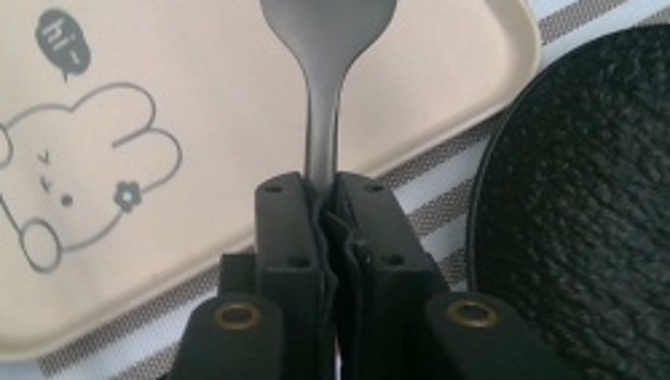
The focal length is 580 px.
What's the depth of the rabbit drawing in this frame? Roughly is fine.
=> The rabbit drawing appears at a camera distance of 9 inches.
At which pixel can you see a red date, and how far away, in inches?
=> The camera can't see the red date from here.
